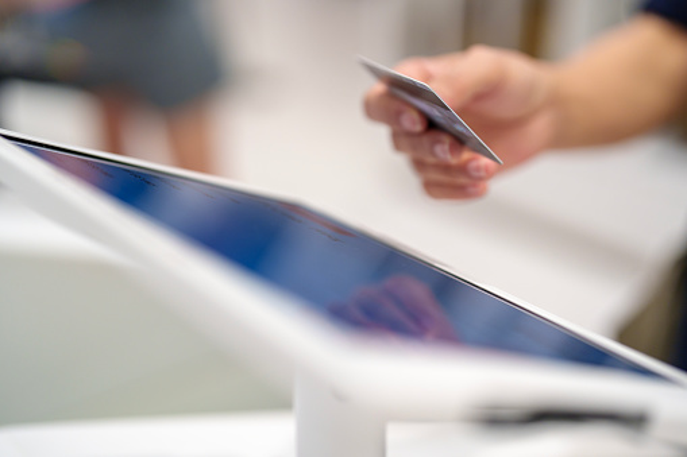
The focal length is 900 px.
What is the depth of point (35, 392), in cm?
62.0
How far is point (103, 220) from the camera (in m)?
0.342
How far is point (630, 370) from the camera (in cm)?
38.3
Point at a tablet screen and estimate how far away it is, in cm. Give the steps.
Location: (334, 264)
Edge pixels: (15, 140), (652, 372)
Size in the image = sqrt((652 - 15)^2 + (372 - 140)^2) = 678 px
Physical size: about 29.3 cm
Distance = focal length * physical size / size in the image = 900 * 29.3 / 678 = 38.9 cm
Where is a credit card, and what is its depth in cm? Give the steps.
Location: (429, 107)
Edge pixels: (359, 57), (502, 162)
Size in the image = sqrt((502 - 359)^2 + (162 - 57)^2) = 177 px
Physical size: about 8.6 cm
Distance = focal length * physical size / size in the image = 900 * 8.6 / 177 = 43.7 cm
